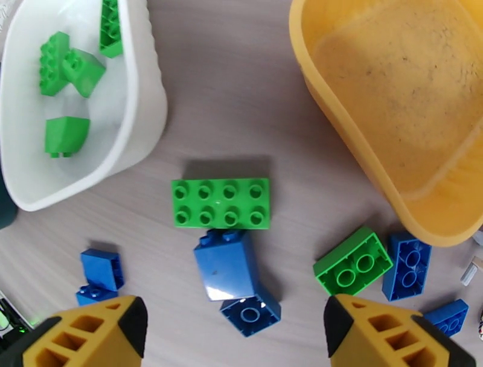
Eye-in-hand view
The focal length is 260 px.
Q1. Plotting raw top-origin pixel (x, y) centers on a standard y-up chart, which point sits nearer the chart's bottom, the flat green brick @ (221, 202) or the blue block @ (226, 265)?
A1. the flat green brick

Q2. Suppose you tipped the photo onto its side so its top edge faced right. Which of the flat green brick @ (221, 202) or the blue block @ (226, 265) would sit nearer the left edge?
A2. the blue block

